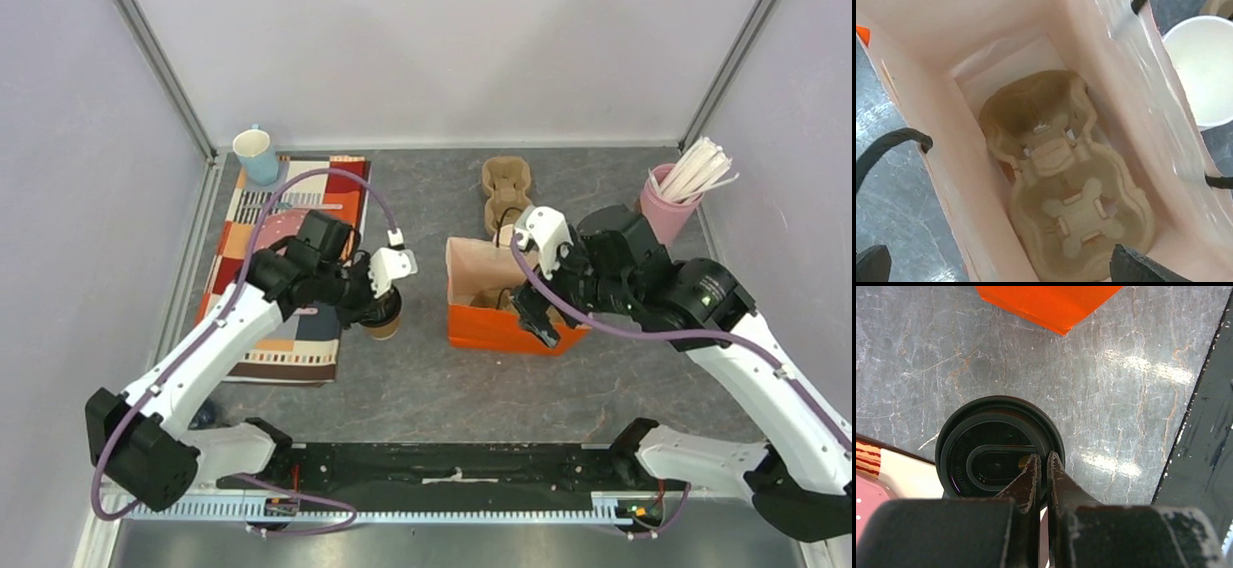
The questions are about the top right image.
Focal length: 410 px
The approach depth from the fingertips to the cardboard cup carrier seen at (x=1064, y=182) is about 0.153 metres.
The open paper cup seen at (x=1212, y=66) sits 0.363 metres from the camera.
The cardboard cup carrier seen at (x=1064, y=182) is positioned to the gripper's right.
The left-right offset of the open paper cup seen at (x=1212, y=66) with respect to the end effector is 0.191 metres to the right.
